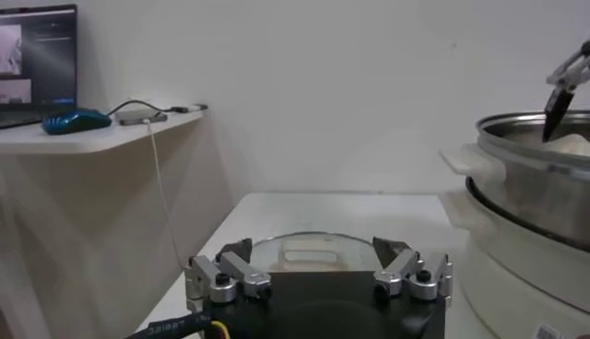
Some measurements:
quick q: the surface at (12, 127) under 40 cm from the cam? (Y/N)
N.
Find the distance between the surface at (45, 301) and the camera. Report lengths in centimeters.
~101.3 cm.
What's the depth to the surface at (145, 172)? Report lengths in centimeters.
~79.4 cm.
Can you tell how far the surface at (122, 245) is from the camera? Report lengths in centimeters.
~88.4 cm.
